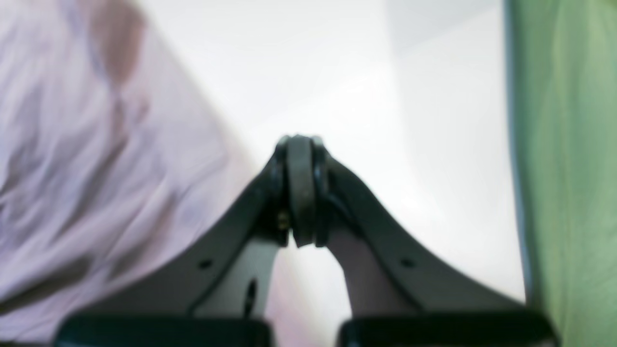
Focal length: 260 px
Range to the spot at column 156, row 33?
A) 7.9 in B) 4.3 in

A)

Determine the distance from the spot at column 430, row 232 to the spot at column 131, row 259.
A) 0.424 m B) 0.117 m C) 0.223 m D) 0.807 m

C)

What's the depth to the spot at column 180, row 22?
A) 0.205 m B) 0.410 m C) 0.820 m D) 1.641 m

A)

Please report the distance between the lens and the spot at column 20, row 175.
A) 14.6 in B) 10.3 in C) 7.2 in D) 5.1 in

C)

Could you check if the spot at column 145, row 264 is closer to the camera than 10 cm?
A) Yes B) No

B)

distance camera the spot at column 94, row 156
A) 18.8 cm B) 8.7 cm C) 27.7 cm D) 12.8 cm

A)

